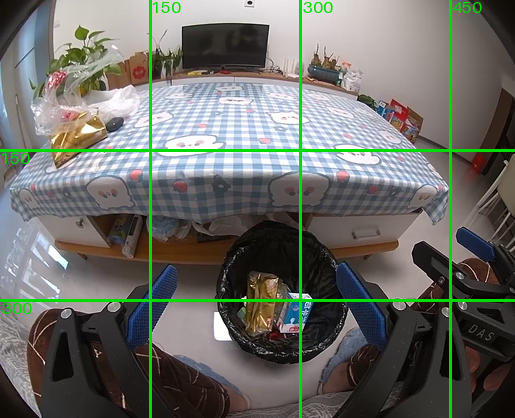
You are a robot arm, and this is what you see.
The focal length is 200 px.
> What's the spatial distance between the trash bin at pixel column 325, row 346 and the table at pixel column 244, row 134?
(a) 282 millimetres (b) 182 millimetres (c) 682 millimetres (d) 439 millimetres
d
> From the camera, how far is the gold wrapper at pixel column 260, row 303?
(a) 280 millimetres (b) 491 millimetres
b
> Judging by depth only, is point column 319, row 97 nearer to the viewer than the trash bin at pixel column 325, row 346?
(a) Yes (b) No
b
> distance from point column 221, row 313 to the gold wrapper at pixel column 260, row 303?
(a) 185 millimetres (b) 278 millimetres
a
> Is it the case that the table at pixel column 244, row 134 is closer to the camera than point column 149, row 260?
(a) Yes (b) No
a
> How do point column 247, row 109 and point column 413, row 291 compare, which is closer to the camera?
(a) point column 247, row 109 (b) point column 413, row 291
a
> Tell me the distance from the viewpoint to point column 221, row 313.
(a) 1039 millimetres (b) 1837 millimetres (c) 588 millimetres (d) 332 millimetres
d
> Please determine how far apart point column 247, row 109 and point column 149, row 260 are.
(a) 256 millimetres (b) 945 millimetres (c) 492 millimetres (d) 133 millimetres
c
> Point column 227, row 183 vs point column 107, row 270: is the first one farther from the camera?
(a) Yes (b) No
b
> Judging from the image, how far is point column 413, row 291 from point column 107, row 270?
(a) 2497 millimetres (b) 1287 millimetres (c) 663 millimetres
b
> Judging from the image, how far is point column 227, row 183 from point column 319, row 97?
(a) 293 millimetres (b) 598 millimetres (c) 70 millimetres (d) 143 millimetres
b
